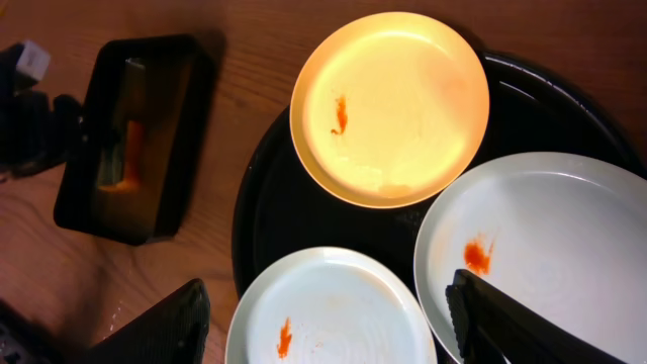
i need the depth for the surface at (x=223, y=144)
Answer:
Around 16.1 inches.
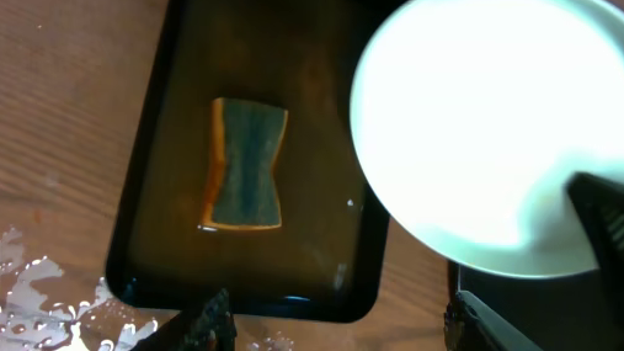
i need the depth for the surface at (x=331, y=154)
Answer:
Around 13.2 inches.
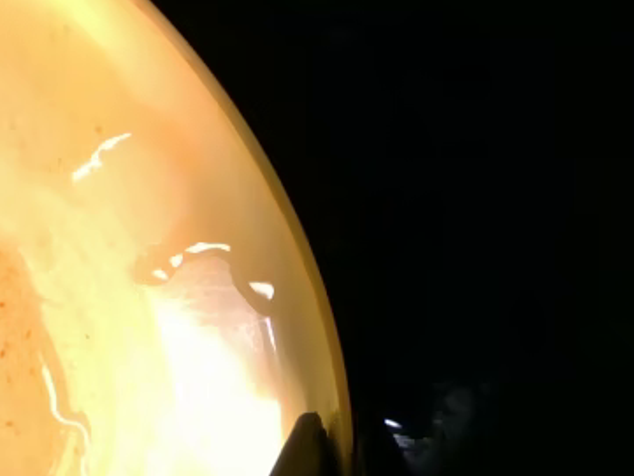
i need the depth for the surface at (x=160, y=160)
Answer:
Around 3.8 inches.
